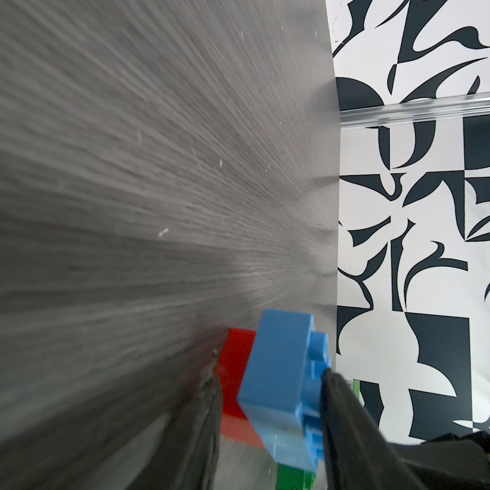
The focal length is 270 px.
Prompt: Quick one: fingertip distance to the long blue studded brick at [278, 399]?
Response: 1.7 cm.

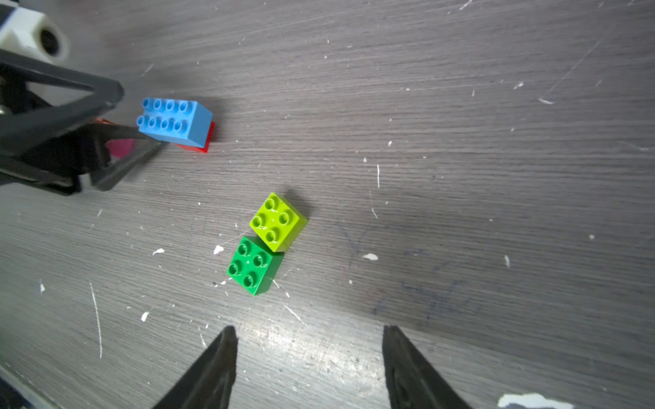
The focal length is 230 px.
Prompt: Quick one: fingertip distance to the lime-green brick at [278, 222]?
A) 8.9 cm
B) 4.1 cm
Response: A)

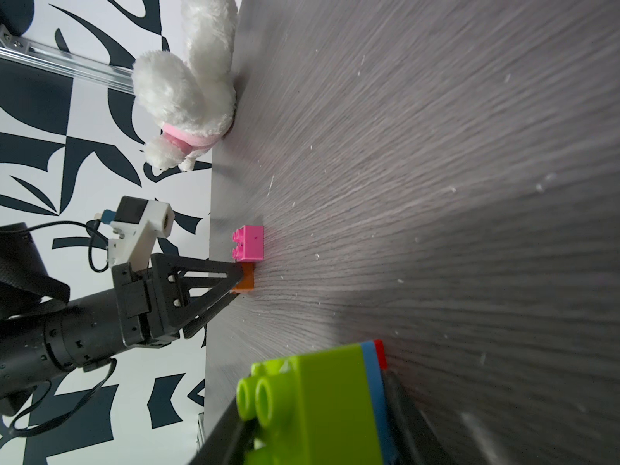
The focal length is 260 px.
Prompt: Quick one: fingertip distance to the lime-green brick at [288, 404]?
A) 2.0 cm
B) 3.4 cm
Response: B)

